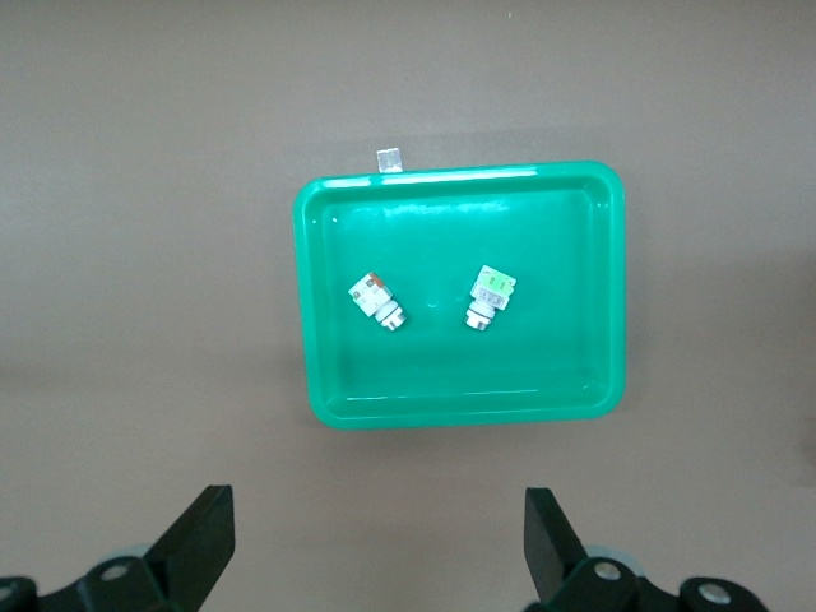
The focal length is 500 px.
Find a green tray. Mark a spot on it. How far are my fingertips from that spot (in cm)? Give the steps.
Where the fingertips would meet: pixel (380, 498), depth ≈ 16.4 cm
Green tray: pixel (539, 222), depth ≈ 51.9 cm
Ahead = object depth − fingertip depth = 51.9 − 16.4 = 35.5 cm
Right of the fingertips ≈ 14.5 cm
Down from the fingertips ≈ -15.6 cm
Straight-line distance = √(ahead² + right² + down²) = √(35.5² + 14.5² + (-15.6)²) = 41.4 cm
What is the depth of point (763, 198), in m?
0.51
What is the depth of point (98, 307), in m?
0.55
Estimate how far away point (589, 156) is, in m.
0.51
